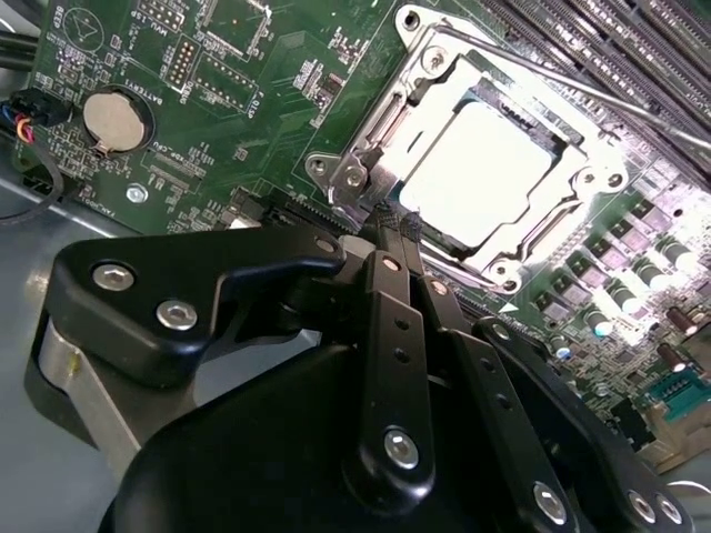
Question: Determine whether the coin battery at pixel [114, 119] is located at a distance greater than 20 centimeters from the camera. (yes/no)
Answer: No.

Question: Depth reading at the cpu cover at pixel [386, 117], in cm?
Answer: I'd estimate 14.5 centimeters.

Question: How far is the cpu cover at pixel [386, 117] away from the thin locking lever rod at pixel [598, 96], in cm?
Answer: Straight line: 7.0 centimeters.

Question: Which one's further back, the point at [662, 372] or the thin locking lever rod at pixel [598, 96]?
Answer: The point at [662, 372], I'd say.

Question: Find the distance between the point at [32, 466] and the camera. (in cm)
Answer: Roughly 23.9 centimeters.

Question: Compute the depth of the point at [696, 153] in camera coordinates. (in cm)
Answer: The camera is 15.4 centimeters from the point at [696, 153].

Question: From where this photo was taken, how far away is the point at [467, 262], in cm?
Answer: 17.3 centimeters from the camera.

